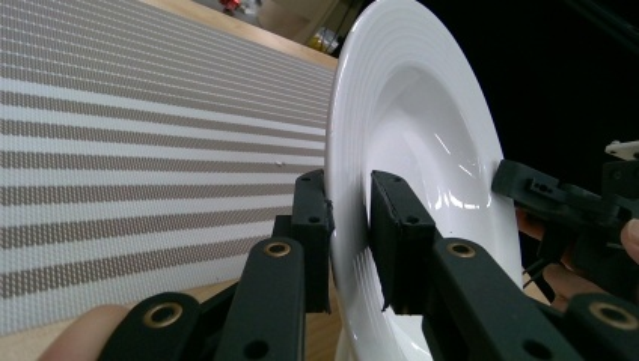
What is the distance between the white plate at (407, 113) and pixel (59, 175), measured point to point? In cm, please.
Around 19 centimetres
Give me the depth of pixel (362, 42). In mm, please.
Around 115 millimetres
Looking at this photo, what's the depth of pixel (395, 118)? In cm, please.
Around 18 centimetres
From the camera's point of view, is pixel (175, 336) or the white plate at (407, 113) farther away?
The white plate at (407, 113)
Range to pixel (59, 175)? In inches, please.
Around 7 inches
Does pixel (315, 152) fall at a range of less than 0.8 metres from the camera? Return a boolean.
True
